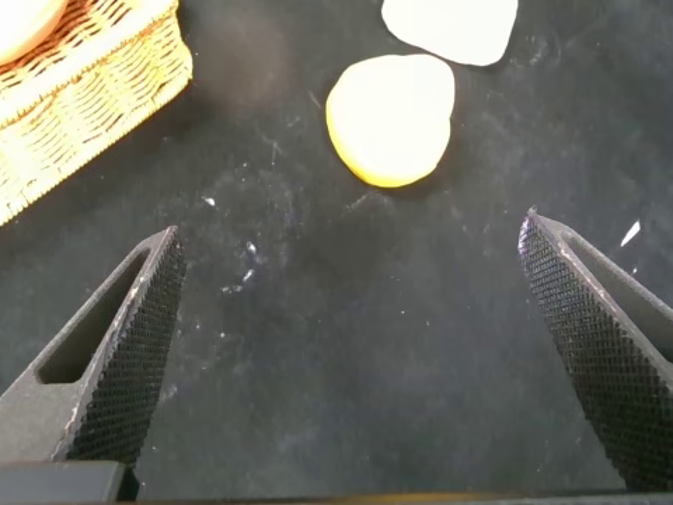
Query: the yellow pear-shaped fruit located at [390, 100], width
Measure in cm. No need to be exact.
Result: The width of the yellow pear-shaped fruit located at [390, 100] is 7 cm.
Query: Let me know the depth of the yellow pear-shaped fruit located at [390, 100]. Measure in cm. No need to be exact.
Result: From where the picture was taken, the yellow pear-shaped fruit located at [390, 100] is about 25 cm away.
